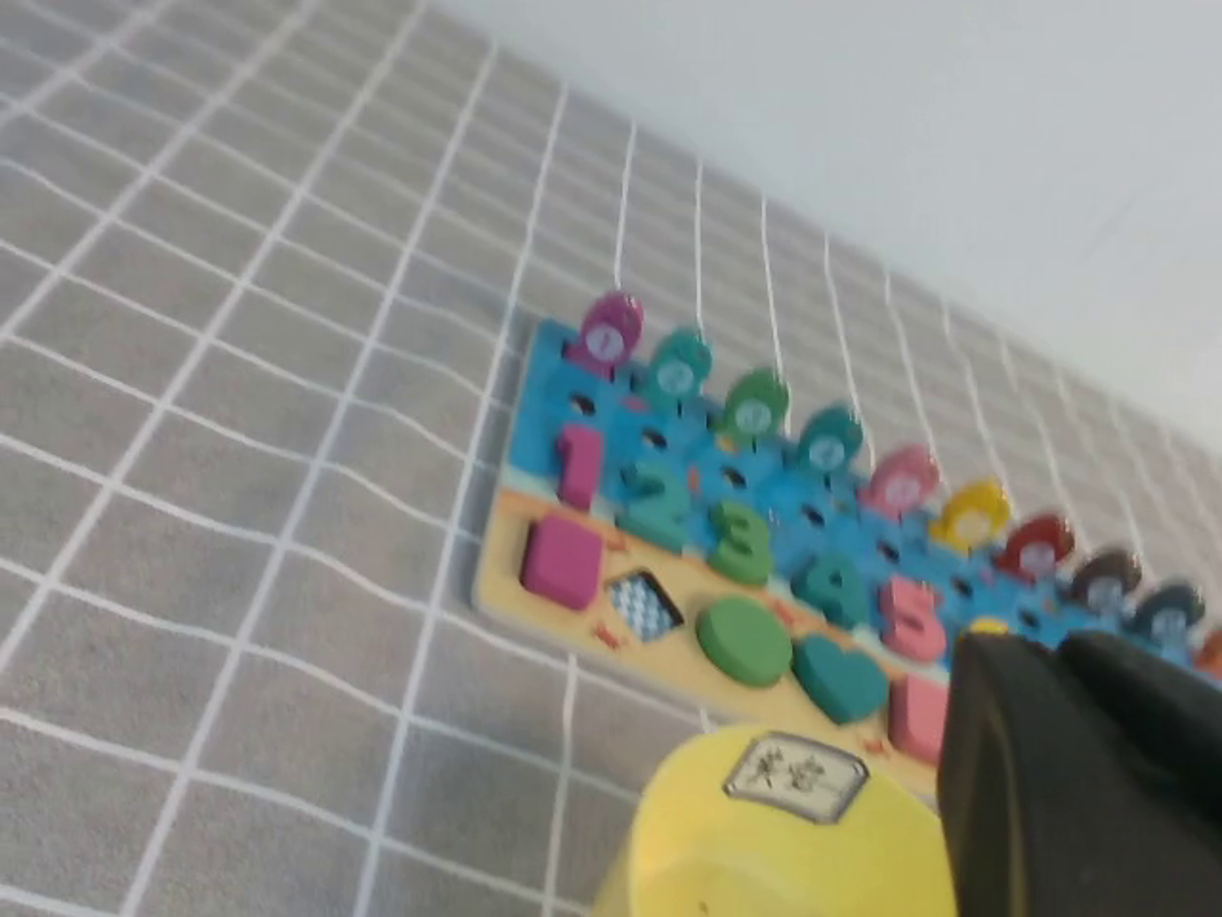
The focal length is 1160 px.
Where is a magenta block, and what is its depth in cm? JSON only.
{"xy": [562, 568], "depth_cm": 36.4}
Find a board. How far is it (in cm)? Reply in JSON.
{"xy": [694, 549], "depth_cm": 41.9}
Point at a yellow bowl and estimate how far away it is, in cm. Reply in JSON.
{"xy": [757, 822], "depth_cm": 32.4}
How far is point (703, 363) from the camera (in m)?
0.47
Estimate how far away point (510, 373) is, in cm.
45.0
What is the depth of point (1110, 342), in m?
0.79
